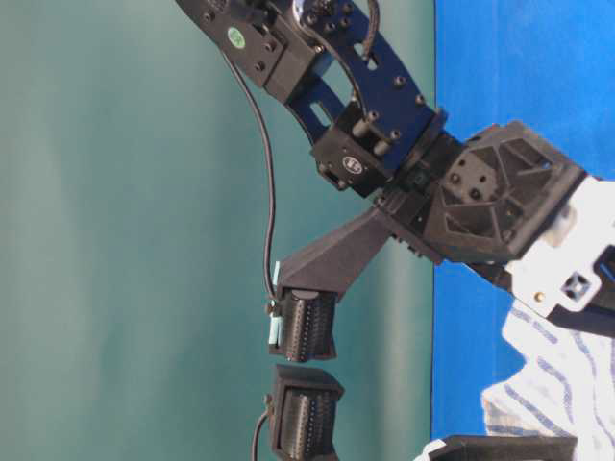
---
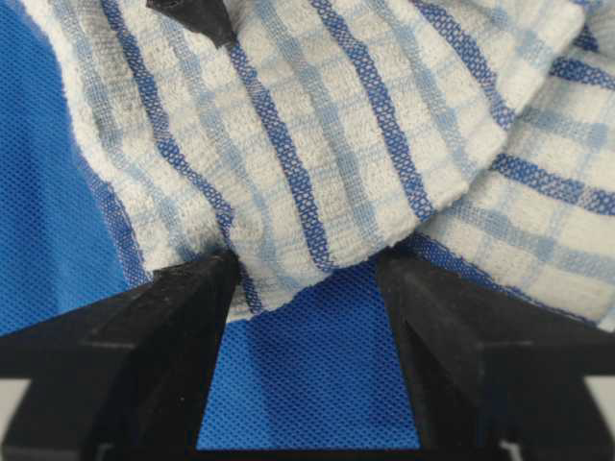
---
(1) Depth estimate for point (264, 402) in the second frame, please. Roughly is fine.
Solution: 168 mm
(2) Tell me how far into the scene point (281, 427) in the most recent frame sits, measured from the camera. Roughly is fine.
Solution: 167 mm
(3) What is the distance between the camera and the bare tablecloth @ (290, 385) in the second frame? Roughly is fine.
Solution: 168 mm
